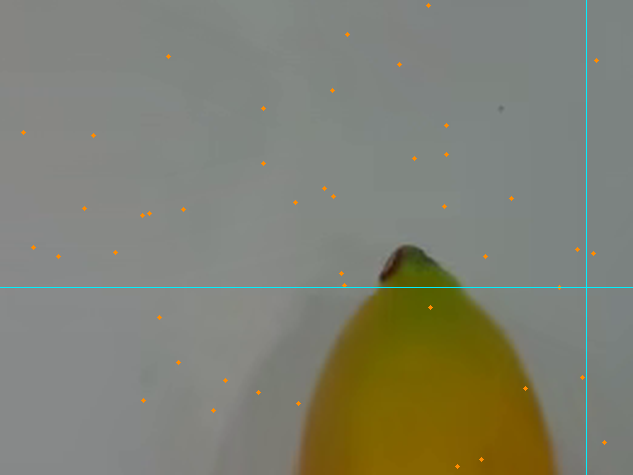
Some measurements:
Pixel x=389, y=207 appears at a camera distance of 26.9 centimeters.
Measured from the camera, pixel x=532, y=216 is 27.3 centimeters away.
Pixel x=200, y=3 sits 29.4 centimeters from the camera.
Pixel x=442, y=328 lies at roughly 20.8 centimeters from the camera.
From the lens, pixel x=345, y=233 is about 26.3 centimeters away.
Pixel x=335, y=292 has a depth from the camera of 25.5 centimeters.
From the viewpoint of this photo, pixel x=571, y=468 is 24.2 centimeters away.
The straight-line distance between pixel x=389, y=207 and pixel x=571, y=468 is 5.8 centimeters.
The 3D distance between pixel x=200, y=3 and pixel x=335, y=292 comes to 7.3 centimeters.
